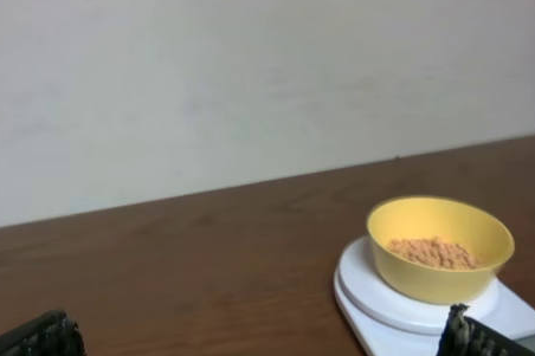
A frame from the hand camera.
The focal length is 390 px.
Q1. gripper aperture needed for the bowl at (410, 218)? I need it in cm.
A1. Just about 10.9 cm.

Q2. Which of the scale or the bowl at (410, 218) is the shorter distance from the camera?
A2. The scale is closer.

